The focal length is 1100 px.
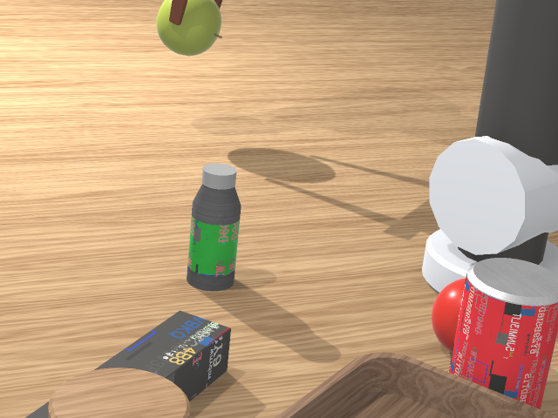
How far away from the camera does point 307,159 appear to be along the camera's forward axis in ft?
4.396

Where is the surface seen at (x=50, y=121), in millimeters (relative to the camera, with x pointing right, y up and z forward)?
(-285, 109, 1374)

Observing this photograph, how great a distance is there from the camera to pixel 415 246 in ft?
3.701

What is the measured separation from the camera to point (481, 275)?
81.5 cm

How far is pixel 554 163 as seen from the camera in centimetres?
98.5

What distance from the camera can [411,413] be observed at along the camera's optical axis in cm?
83.0

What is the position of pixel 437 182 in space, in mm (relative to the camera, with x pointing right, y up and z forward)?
(146, 25, 1016)

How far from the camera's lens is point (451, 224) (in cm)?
101.4

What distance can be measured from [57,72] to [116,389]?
1.037m

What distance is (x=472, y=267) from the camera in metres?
0.828

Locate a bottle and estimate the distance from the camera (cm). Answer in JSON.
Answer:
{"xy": [214, 230], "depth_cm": 96.7}

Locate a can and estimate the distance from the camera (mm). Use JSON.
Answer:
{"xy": [508, 327], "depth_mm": 795}

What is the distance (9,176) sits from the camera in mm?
1194

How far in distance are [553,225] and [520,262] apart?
0.576ft

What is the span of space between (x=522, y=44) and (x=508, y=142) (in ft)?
0.287

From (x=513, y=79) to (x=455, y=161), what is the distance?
92 mm
